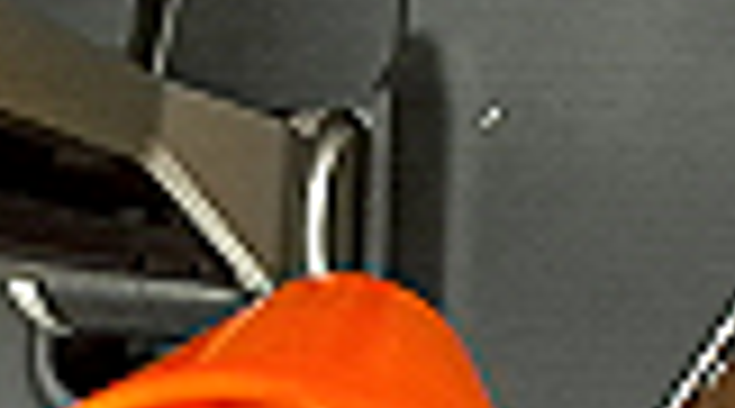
Assess if the spot at pixel (730, 249) is at a larger distance from the camera than the spot at pixel (13, 321). Answer yes or no.
Answer:
No
Between the spot at pixel (331, 213) and the spot at pixel (449, 113), which is nearer the lens?
Answer:
spot at pixel (331, 213)
Estimate depth: the spot at pixel (195, 68). Give it in millimeters. Digits only.
Answer:
540
Estimate the camera's range to the spot at pixel (539, 158). Give it in millimeters. Digits only.
Answer:
419
What is the true 3D distance from the spot at pixel (539, 158) to the spot at pixel (13, 321), in millimeters? Digits only.
Answer:
349
From the camera, how far is the spot at pixel (576, 140), in millimeters? Digits only.
Answer:
416
